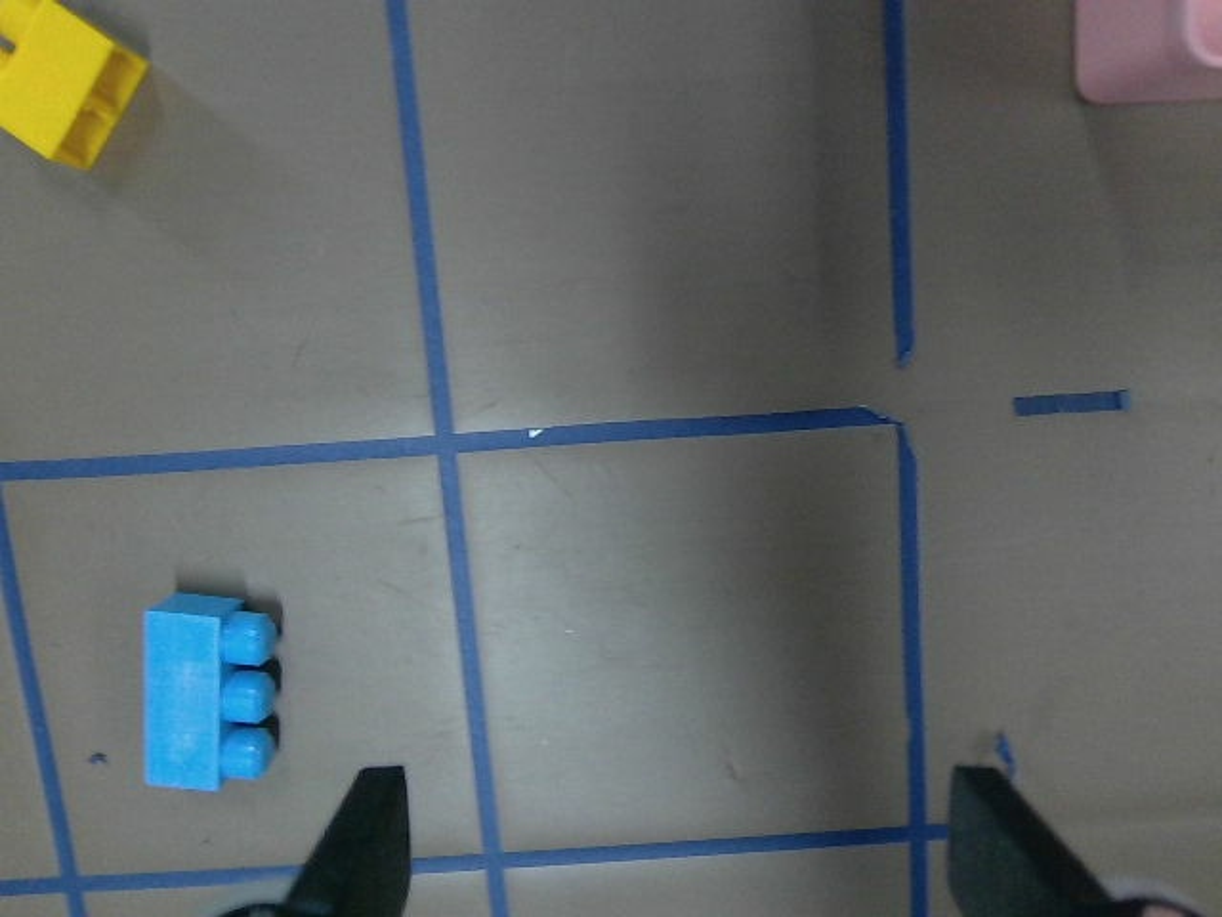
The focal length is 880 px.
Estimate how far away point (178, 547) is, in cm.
47.4
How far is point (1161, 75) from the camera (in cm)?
38.0
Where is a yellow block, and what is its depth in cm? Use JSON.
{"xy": [69, 77], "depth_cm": 40.8}
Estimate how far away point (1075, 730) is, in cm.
49.4
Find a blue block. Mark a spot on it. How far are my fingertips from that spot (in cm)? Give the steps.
Where the fingertips would meet: at (684, 778), depth ≈ 16.0 cm
Blue block: at (205, 702), depth ≈ 45.3 cm
Ahead = object depth − fingertip depth = 45.3 − 16.0 = 29.3 cm
Right of the fingertips ≈ -22.4 cm
Down from the fingertips ≈ 6.7 cm
Distance = √(ahead² + right² + down²) = √(29.3² + (-22.4)² + 6.7²) = 37.5 cm
